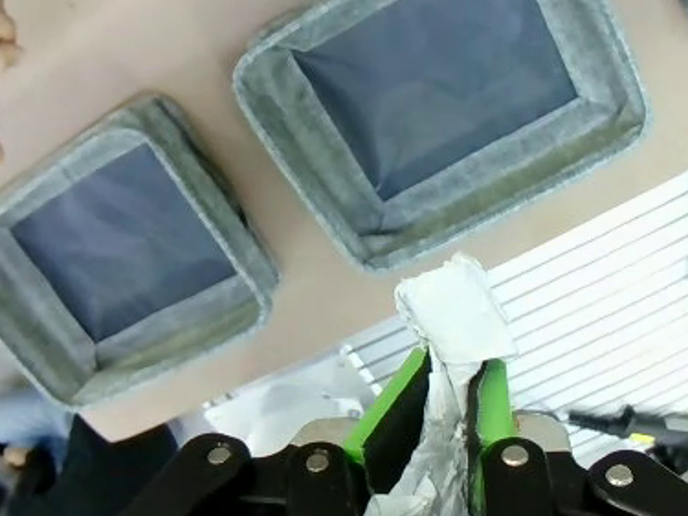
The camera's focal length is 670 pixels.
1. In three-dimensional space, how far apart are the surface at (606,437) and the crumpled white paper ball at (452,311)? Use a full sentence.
The segment joining the surface at (606,437) and the crumpled white paper ball at (452,311) has a length of 90.7cm.
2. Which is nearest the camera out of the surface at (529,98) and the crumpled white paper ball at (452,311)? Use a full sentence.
For the surface at (529,98) versus the crumpled white paper ball at (452,311), closer to the camera is the crumpled white paper ball at (452,311).
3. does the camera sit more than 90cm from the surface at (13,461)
Yes
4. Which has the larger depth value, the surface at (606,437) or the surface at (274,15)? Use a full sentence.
Between the surface at (606,437) and the surface at (274,15), the object deeper in the scene is the surface at (606,437).
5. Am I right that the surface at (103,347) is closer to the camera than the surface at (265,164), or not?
No
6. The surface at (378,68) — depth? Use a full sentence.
Looking through the camera, the surface at (378,68) is about 55.5cm away.
